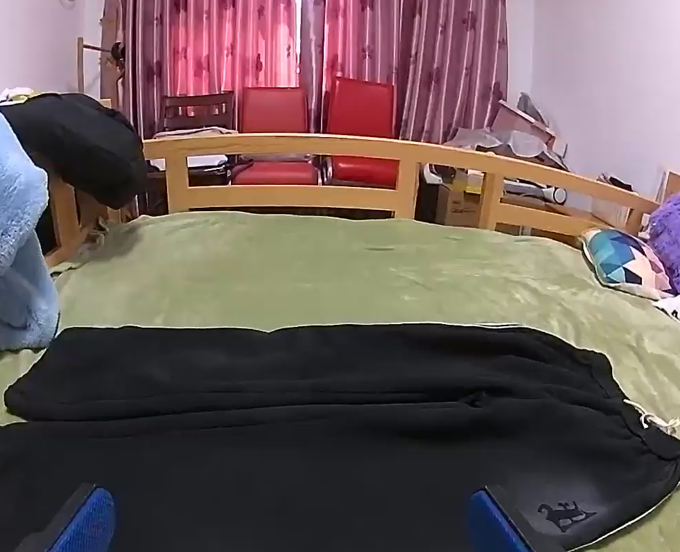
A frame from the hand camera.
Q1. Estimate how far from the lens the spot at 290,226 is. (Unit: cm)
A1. 111.6 centimeters

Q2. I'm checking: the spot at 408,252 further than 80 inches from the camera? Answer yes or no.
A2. No

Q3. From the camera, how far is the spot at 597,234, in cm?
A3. 122.9 centimeters

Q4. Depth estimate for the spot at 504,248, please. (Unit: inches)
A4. 45.8 inches

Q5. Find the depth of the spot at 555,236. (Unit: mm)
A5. 1346 millimeters

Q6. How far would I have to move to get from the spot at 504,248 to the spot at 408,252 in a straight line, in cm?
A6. 32.3 centimeters

